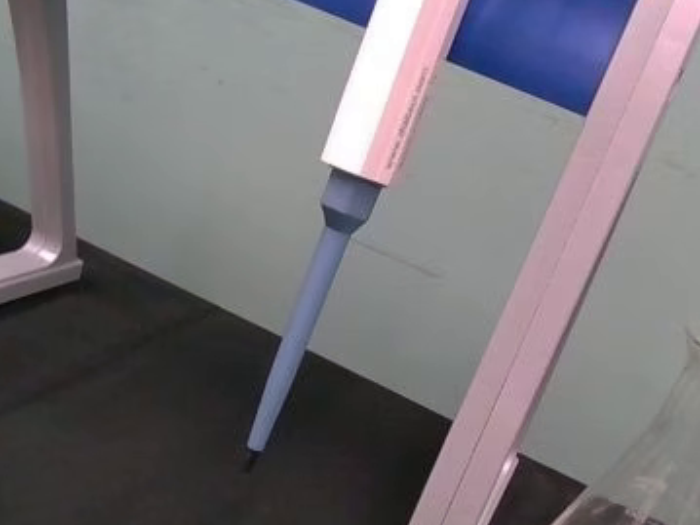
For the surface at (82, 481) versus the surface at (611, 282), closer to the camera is the surface at (82, 481).
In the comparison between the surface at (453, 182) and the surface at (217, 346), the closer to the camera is the surface at (217, 346).
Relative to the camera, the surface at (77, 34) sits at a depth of 0.828 metres.
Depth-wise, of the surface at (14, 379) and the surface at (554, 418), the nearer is the surface at (14, 379).
